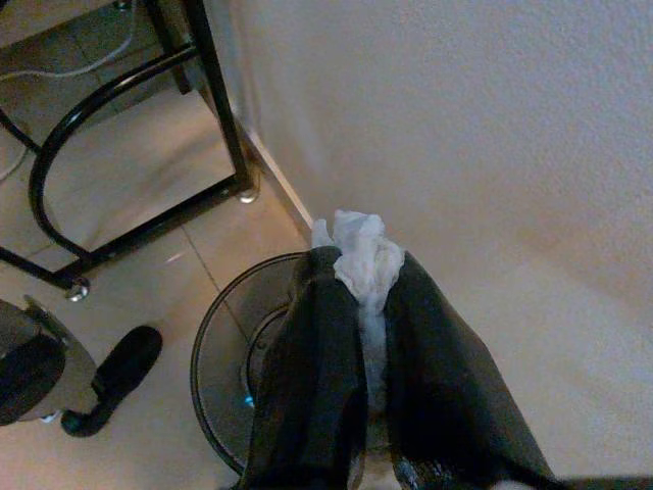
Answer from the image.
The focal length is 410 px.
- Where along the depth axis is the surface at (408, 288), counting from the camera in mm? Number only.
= 71
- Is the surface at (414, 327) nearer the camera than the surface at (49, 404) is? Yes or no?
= Yes.
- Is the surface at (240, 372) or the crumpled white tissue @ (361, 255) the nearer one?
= crumpled white tissue @ (361, 255)
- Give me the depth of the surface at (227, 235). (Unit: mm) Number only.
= 779
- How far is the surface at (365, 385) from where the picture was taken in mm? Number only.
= 63
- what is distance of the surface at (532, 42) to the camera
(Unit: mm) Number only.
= 171
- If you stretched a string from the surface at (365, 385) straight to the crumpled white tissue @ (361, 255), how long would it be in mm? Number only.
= 24
